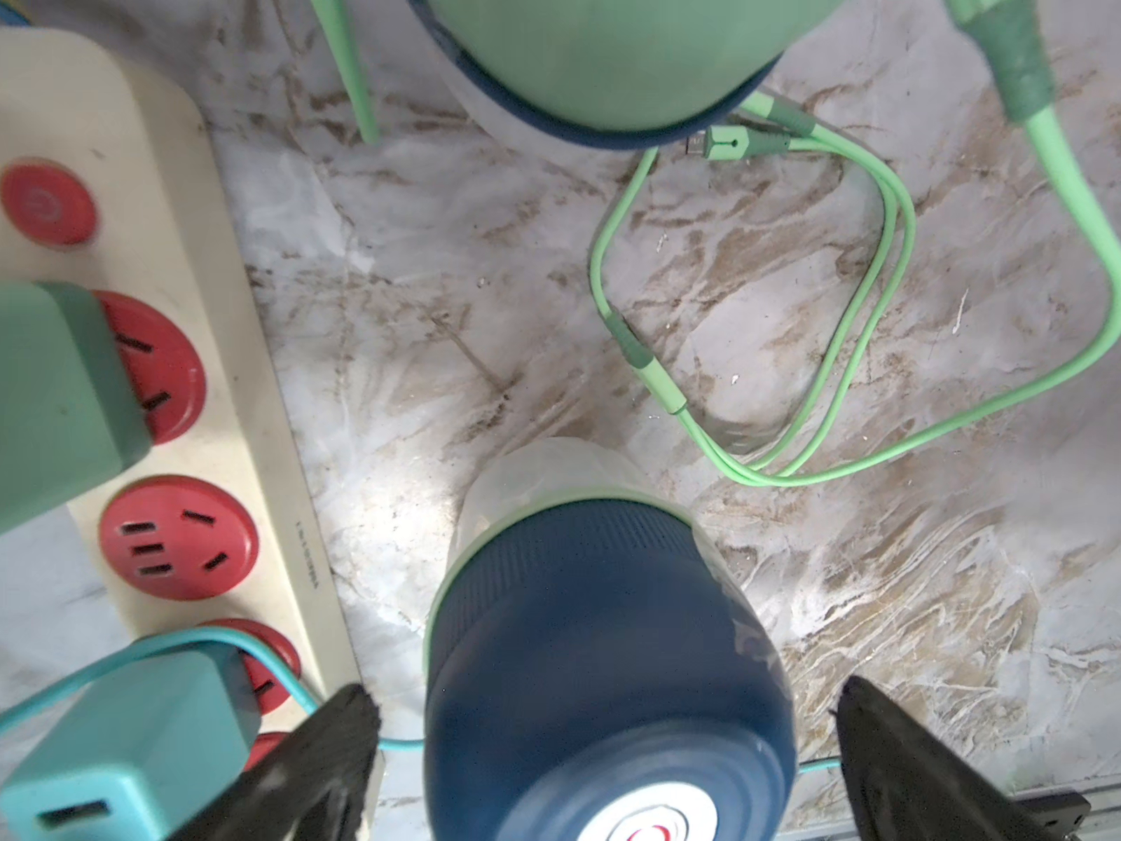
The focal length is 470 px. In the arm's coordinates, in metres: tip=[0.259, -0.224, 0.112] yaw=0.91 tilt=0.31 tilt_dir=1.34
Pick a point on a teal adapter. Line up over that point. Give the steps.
Teal adapter: at (144, 751)
Going straight down, the gripper lands at: (606, 704)
Gap right in the image: about -0.096 m
Gap up in the image: about -0.015 m
Image right, in the arm's axes = (cos(yaw), sin(yaw)) = (cos(0.91), sin(0.91)) = (0.614, 0.790)
Image up, in the arm's axes = (-sin(yaw), cos(yaw)) = (-0.790, 0.614)
Move = gap right * image right + gap up * image up = -0.096 * (0.614, 0.790) + (-0.015) * (-0.790, 0.614) = (-0.047, -0.085) m
Goal = tip + move = (0.259, -0.224) + (-0.047, -0.085) = (0.212, -0.309) m
Length of the move = sqrt((-0.047)^2 + (-0.085)^2) = 0.097 m
Lined up to begin with (within 0.02 m)? 0.097 >= 0.02, so no
